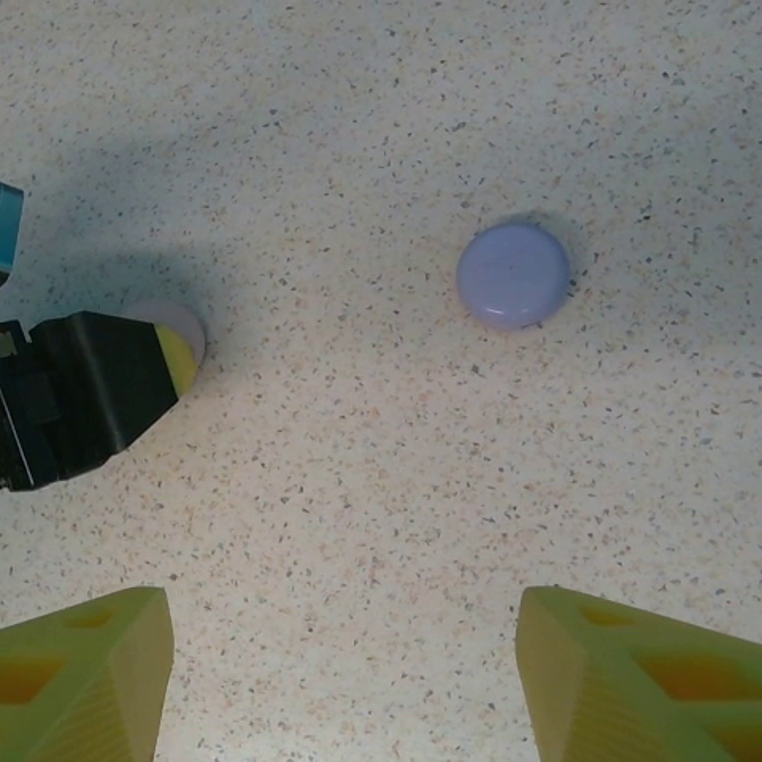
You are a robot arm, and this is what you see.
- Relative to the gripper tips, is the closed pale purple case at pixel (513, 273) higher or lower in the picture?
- higher
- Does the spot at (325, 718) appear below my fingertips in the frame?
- yes
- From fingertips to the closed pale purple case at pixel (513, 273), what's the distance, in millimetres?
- 213 millimetres
